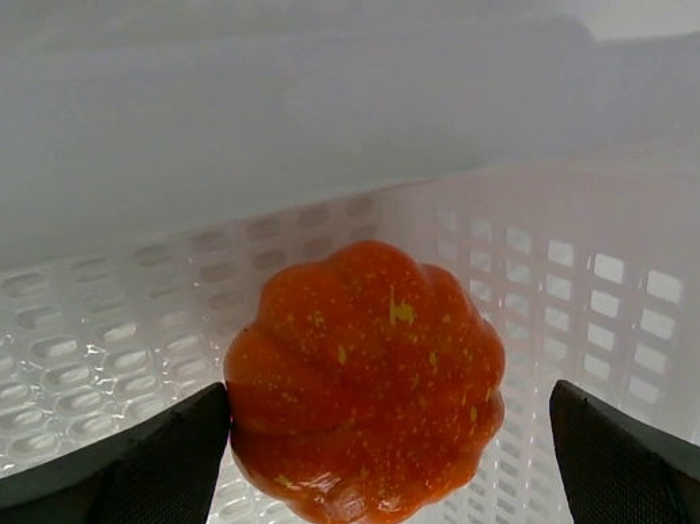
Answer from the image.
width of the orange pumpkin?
6.9 cm.

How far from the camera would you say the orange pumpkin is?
12.7 cm.

